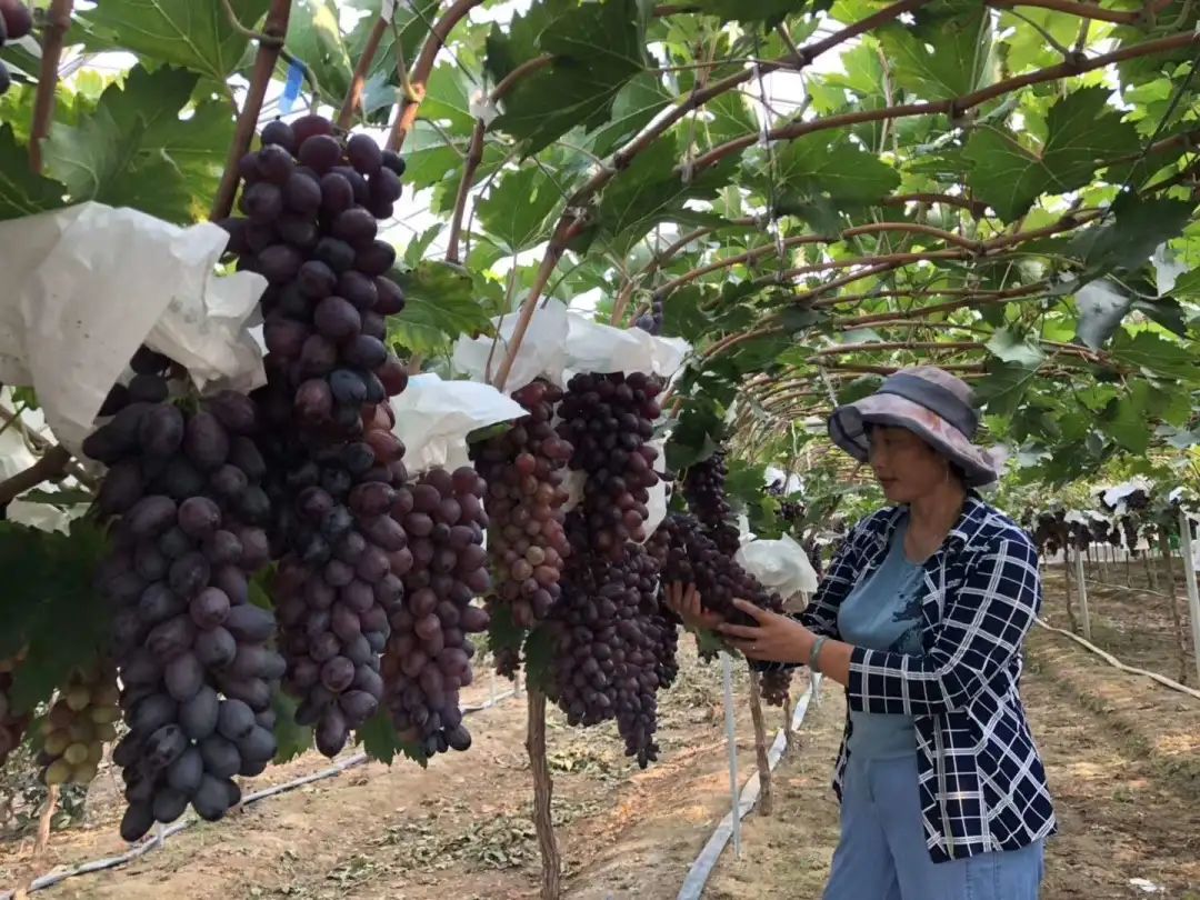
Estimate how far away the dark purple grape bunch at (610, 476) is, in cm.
162.2
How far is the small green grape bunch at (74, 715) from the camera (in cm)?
98.8
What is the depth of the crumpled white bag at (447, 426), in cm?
107.7
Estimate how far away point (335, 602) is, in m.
0.775
